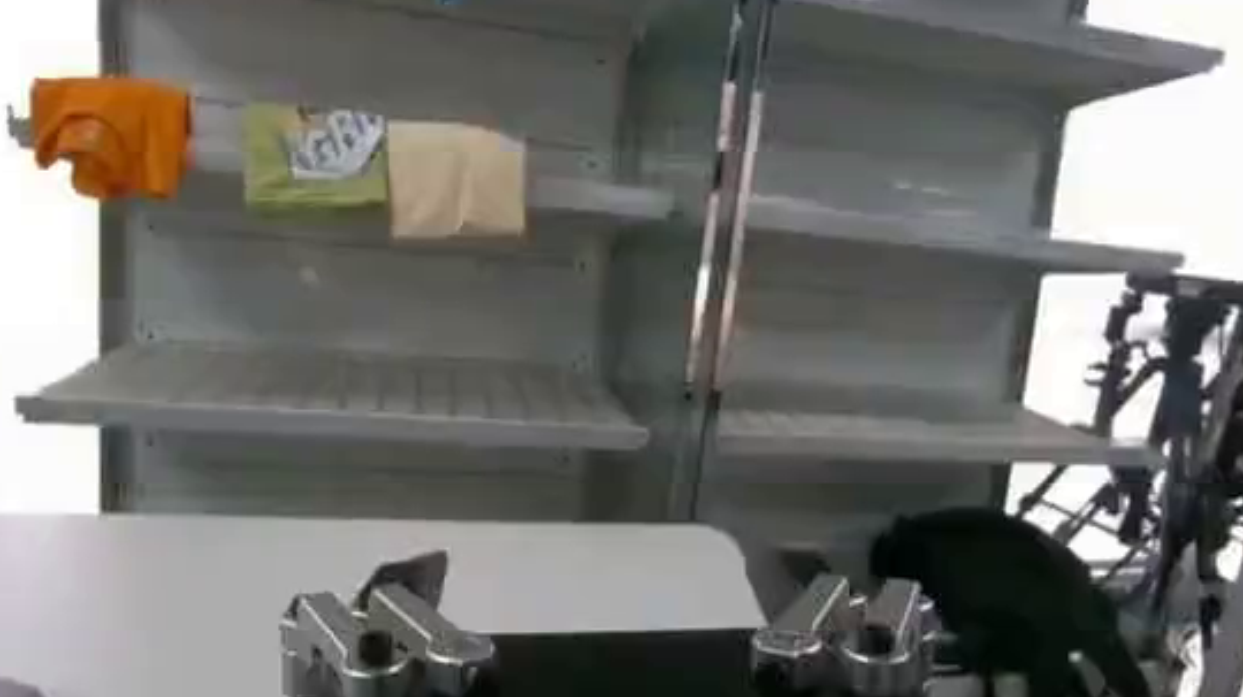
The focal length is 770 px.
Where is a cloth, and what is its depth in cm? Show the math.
Position in the image: (109, 123)
Edge pixels: (110, 79), (110, 196)
Apparent span = 196 − 79 = 117 px
True span ≈ 14.7 cm
Distance from the camera = focal length × true span ÷ apparent span = 770 × 14.7 ÷ 117 = 96.7 cm
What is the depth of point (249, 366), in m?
1.304
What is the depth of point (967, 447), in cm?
134.3
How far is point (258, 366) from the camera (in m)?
1.312
